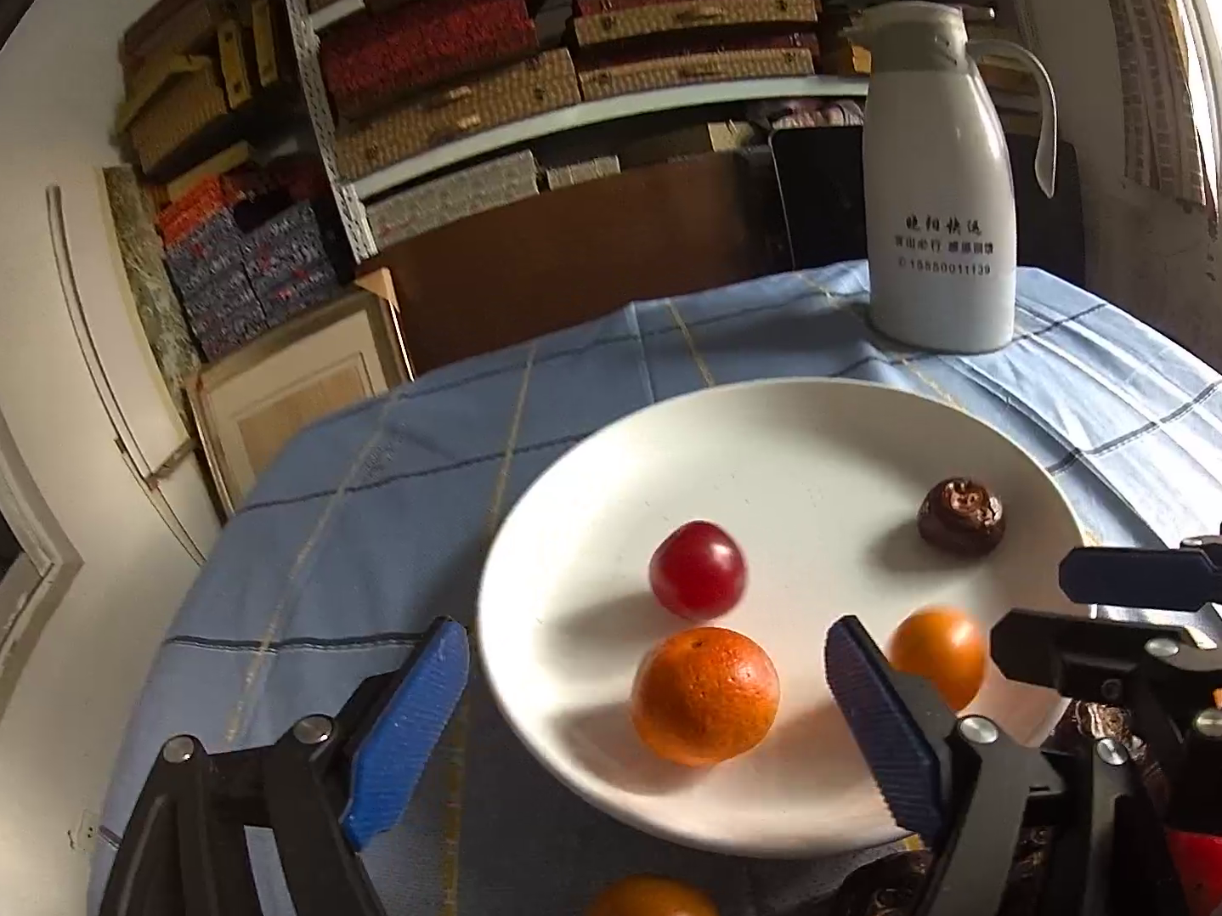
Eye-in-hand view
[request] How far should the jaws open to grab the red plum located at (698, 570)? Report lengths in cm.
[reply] 3.7 cm
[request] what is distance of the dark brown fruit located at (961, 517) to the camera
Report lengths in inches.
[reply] Around 7.6 in.
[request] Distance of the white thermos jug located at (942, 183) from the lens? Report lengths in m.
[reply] It's roughly 0.295 m from the lens.
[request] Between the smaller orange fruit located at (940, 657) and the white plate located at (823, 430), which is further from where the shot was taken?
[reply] My answer is the white plate.
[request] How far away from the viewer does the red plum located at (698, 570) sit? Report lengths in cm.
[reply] That's 18.8 cm.
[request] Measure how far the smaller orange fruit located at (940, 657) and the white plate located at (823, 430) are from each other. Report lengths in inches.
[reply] approx 7.1 in
